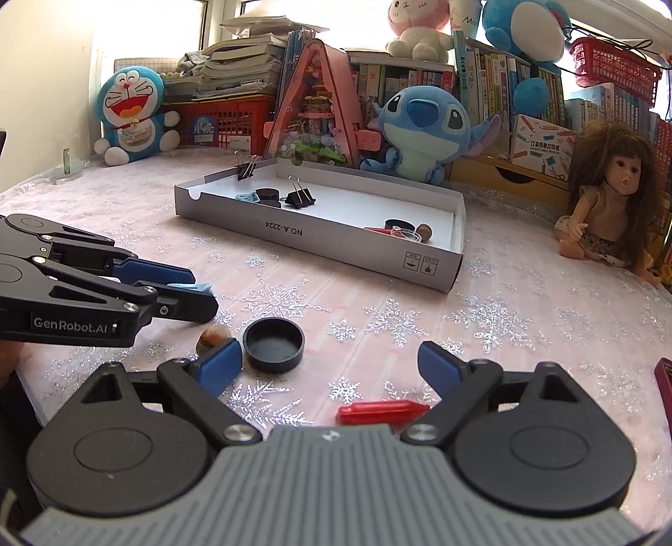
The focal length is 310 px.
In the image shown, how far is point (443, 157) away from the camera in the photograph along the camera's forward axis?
0.446 m

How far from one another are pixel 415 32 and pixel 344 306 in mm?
627

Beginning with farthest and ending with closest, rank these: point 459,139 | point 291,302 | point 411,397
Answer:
point 459,139 → point 291,302 → point 411,397

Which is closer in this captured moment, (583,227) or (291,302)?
(291,302)

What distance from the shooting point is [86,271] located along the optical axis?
0.156 m

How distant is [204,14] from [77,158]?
2.097ft

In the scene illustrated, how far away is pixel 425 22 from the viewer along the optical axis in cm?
49.9

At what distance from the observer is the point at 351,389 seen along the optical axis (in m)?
0.156

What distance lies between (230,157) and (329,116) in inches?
10.32

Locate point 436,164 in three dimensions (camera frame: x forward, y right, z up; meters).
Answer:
(0.454, 0.163, 0.162)

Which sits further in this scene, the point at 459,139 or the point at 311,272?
the point at 459,139

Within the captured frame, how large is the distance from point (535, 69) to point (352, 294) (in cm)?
58.1

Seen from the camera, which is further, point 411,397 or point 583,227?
point 583,227

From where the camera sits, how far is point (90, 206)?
0.346 metres

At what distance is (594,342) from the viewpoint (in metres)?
0.192

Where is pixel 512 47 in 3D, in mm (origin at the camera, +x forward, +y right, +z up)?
(429, 357, 436)

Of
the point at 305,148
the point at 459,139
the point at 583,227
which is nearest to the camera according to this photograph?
the point at 583,227

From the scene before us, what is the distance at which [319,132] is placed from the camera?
1.654 feet

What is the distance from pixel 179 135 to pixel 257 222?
564 millimetres

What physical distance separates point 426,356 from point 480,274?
188 mm

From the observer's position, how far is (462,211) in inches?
13.80

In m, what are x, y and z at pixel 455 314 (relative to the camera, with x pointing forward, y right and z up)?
(0.220, 0.092, -0.036)

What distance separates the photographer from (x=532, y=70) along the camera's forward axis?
1.395 ft
